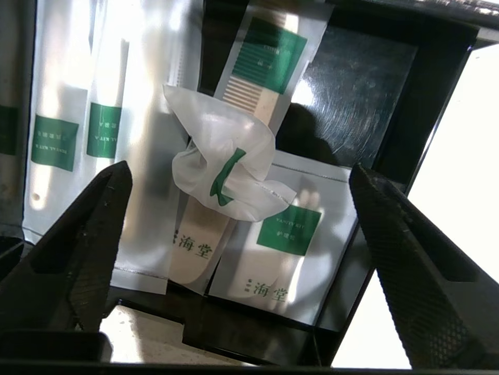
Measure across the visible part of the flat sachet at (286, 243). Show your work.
Physical size ≈ 9.4 cm
Edges: (260, 308), (320, 162)
Size in pixels = √((320 − 260)² + (308 − 162)²) = 158 px
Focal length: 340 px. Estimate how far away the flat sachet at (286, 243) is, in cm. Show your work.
Distance = focal length × physical size / size in pixels = 340 × 9.4 / 158 = 20.2 cm
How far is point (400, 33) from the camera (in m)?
0.155
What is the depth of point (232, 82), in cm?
17.3
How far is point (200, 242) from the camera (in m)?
0.202
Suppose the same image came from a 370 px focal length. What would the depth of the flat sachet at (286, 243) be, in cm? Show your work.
Distance = focal length × physical size / size in pixels = 370 × 9.4 / 158 = 22.0 cm
